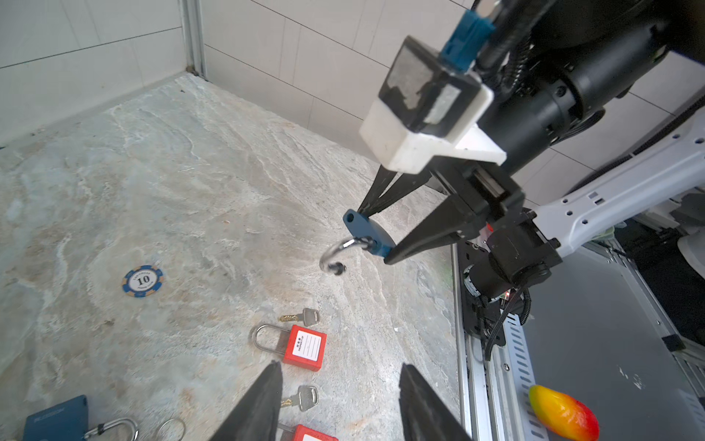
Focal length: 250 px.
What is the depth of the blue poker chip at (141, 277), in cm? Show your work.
True size ≈ 3.8 cm
Edges: (138, 267), (147, 295)
Apparent size = √((147 − 138)² + (295 − 267)²) = 29 px
Distance = focal length × true size ÷ apparent size = 250 × 3.8 ÷ 29 = 32.8 cm
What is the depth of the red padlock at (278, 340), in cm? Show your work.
True size ≈ 9.0 cm
Edges: (253, 333), (323, 353)
Apparent size = √((323 − 253)² + (353 − 333)²) = 73 px
Distance = focal length × true size ÷ apparent size = 250 × 9.0 ÷ 73 = 30.8 cm
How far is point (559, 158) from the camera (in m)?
0.595
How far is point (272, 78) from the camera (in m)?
0.632
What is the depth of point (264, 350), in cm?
29.4
